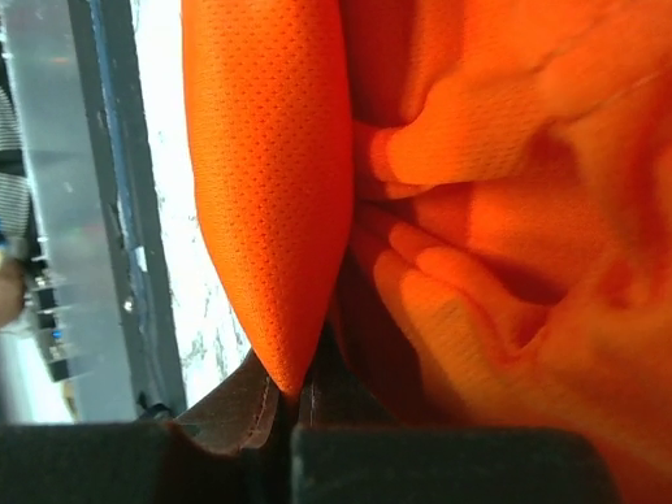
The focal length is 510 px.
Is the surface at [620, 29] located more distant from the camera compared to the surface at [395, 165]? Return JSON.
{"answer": false}

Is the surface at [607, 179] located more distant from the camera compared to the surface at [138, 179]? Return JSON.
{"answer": false}

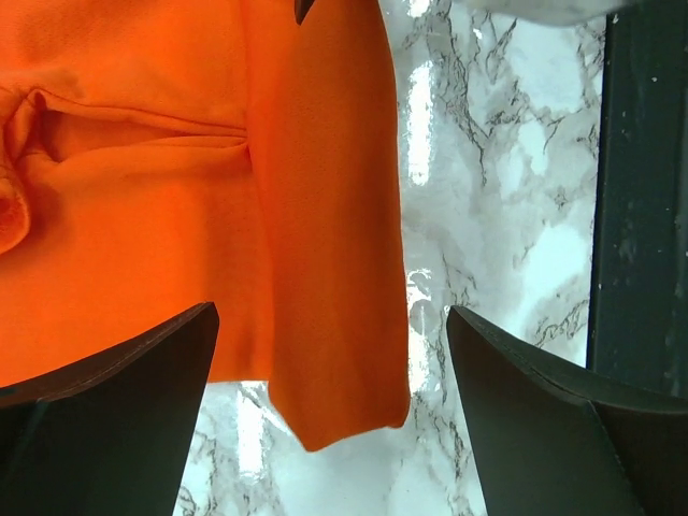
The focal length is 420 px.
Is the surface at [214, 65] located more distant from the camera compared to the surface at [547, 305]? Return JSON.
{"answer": false}

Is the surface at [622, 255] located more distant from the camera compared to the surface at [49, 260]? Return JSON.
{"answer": true}

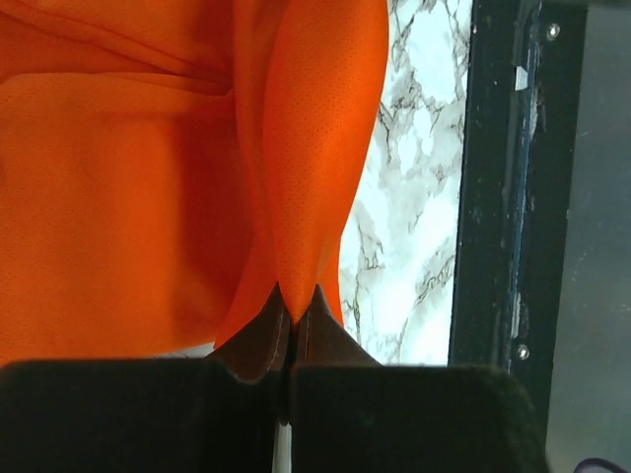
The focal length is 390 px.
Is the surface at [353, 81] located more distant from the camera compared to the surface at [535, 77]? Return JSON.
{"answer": false}

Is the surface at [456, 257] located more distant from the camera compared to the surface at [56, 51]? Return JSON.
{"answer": true}

